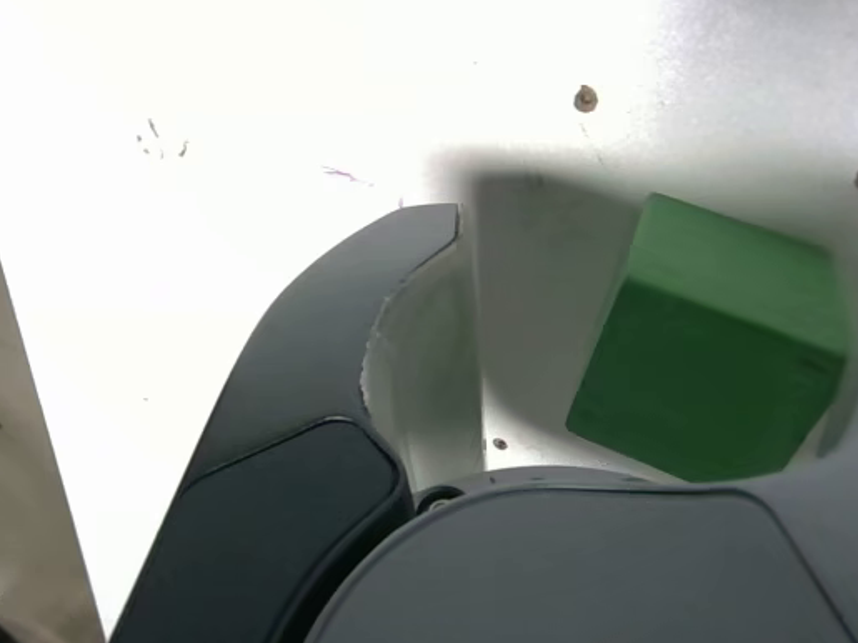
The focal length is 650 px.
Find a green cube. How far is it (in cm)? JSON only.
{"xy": [712, 355], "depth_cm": 11.5}
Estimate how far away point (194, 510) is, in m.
0.067
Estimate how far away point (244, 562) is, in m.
0.062
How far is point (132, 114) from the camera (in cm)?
18.7
